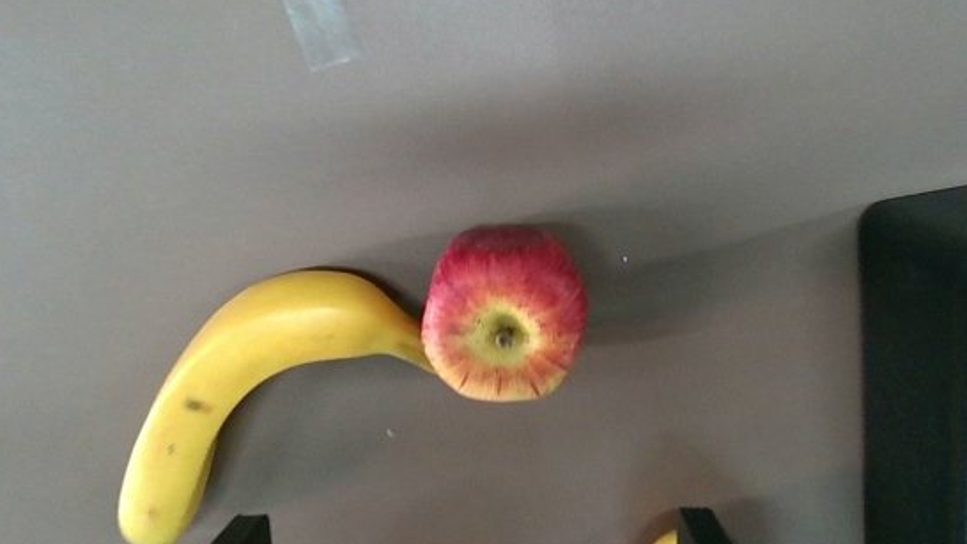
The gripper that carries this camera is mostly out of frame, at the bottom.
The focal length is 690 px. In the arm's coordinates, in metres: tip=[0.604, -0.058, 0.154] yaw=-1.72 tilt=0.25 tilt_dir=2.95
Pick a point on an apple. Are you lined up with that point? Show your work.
Apple: pixel (507, 298)
Spot straight below the gripper: (497, 342)
Gap right in the image ≈ 0.004 m
Gap up in the image ≈ 0.018 m
Image right, in the arm's axes = (cos(yaw), sin(yaw)) = (cos(-1.72), sin(-1.72)) = (-0.149, -0.989)
Image up, in the arm's axes = (-sin(yaw), cos(yaw)) = (0.989, -0.149)
Move = gap right · image right + gap up · image up = 0.004 · (-0.149, -0.989) + 0.018 · (0.989, -0.149) = (0.017, -0.007) m
Target = tip + move = (0.604, -0.058) + (0.017, -0.007) = (0.621, -0.065) m
Length of the move = √(0.017² + (-0.007)²) = 0.018 m
Lined up (within 0.02 m)? 0.018 < 0.02, so yes
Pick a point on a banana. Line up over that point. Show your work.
Banana: pixel (301, 316)
Spot straight below the gripper: (497, 342)
Gap right in the image ≈ -0.083 m
Gap up in the image ≈ 0.001 m
Image right, in the arm's axes = (cos(yaw), sin(yaw)) = (cos(-1.72), sin(-1.72)) = (-0.149, -0.989)
Image up, in the arm's axes = (-sin(yaw), cos(yaw)) = (0.989, -0.149)
Move = gap right · image right + gap up · image up = -0.083 · (-0.149, -0.989) + 0.001 · (0.989, -0.149) = (0.013, 0.082) m
Target = tip + move = (0.604, -0.058) + (0.013, 0.082) = (0.617, 0.024) m
Length of the move = √(0.013² + 0.082²) = 0.083 m
Lined up before the move (within 0.02 m)? 0.083 ≥ 0.02, so no
